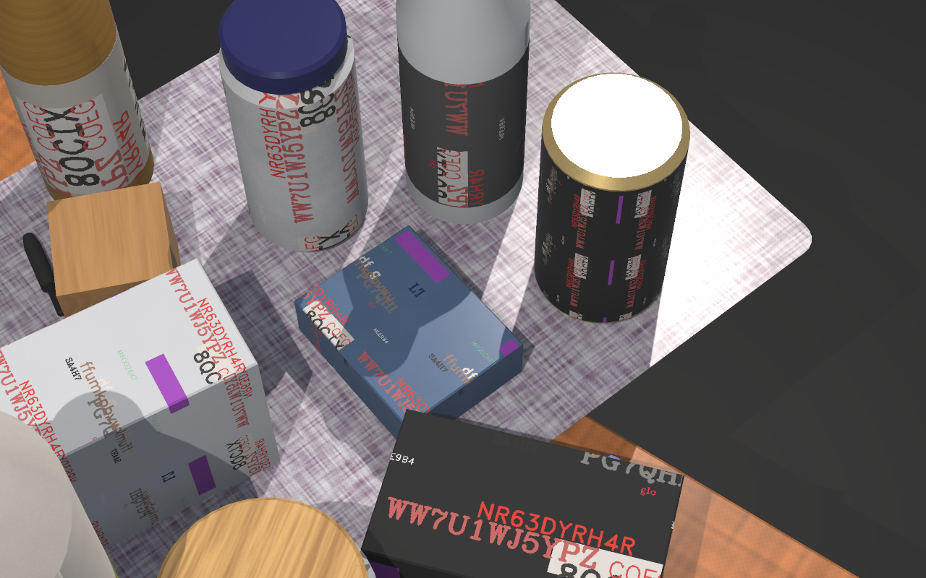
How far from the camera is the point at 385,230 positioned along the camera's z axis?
2.744 feet

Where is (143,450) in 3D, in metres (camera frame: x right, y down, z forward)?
(-0.137, 0.069, 0.692)

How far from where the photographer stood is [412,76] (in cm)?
75.3

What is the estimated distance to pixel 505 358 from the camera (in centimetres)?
76.6

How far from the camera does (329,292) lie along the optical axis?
0.783 m

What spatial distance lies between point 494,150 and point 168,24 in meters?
1.090

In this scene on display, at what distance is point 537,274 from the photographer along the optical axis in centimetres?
80.8

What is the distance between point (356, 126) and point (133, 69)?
1056 mm

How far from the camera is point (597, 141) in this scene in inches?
28.09

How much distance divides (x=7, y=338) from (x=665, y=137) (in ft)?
1.117

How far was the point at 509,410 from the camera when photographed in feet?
2.561

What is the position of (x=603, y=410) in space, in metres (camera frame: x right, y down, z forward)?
(0.134, 0.115, 1.542)

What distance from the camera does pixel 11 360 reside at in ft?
2.253

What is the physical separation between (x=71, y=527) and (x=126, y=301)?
21.6 centimetres

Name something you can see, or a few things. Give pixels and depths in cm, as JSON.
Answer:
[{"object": "box", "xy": [409, 333], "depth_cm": 77.0}, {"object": "plug", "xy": [41, 268], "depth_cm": 81.5}]

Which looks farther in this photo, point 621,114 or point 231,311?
point 231,311

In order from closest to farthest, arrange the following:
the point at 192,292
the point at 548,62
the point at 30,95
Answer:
1. the point at 192,292
2. the point at 30,95
3. the point at 548,62

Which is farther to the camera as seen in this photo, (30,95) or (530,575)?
(30,95)
